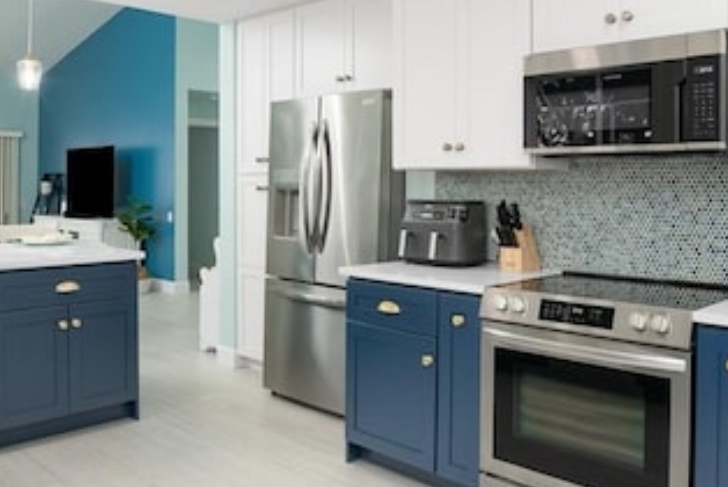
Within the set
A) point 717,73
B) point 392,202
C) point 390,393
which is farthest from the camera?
point 392,202

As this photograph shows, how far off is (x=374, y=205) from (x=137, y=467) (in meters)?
1.68

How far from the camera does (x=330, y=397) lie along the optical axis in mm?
4139

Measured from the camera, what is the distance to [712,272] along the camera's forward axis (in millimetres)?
2855

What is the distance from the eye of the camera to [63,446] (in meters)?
3.69

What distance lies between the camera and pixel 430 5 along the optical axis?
331cm

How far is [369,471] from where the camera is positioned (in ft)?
11.2

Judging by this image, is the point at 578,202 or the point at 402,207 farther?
the point at 402,207

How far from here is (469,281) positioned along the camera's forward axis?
296cm

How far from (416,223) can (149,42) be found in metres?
6.20

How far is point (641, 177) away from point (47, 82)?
32.4ft

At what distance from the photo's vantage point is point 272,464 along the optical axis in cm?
348

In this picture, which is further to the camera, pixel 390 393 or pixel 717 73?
pixel 390 393

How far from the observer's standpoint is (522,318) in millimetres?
2669

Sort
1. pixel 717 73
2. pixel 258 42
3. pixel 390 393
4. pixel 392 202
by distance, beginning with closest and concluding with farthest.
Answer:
pixel 717 73, pixel 390 393, pixel 392 202, pixel 258 42

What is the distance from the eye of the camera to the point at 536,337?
8.62 feet

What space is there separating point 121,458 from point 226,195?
2.09 metres

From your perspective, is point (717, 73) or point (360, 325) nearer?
point (717, 73)

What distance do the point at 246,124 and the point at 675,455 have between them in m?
3.42

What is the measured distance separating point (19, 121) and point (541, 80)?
995 cm

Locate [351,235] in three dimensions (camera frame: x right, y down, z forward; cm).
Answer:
(-7, -5, 399)

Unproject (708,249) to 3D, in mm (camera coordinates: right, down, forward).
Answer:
(1318, 17, 2860)

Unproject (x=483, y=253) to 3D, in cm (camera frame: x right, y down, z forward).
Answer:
(57, 4, 355)
